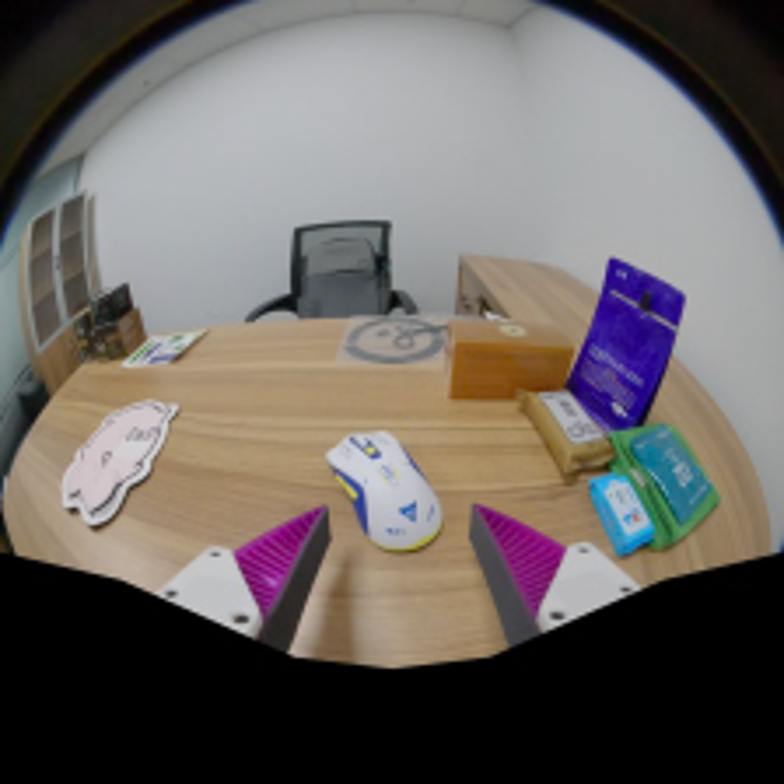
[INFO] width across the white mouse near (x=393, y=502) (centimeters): 5.7
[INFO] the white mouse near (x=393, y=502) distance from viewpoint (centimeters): 21.4
